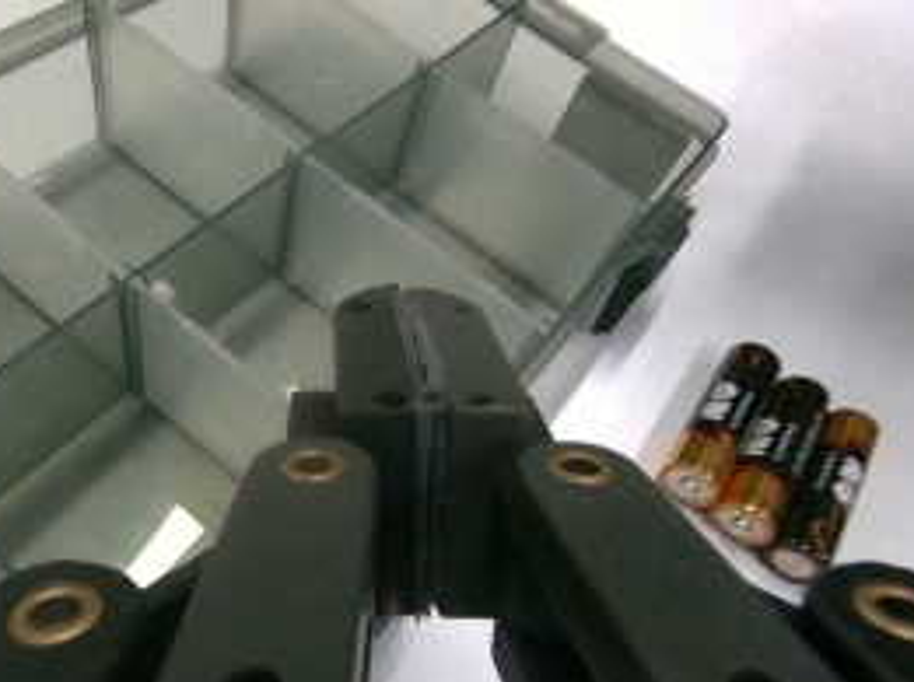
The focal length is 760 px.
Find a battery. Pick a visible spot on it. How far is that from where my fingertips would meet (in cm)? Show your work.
Where the fingertips would meet: pixel (390, 387), depth: about 10.8 cm
Battery: pixel (705, 456), depth: about 17.8 cm
Ahead = object depth - fingertip depth = 17.8 - 10.8 = 7.0 cm
Right of the fingertips: about 7.7 cm
Down from the fingertips: about 1.3 cm
Straight-line distance = sqrt(ahead^2 + right^2 + down^2) = sqrt(7.0^2 + 7.7^2 + 1.3^2) = 10.5 cm
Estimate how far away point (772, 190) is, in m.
0.254
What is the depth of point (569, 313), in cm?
15.3
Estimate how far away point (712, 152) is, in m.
0.194
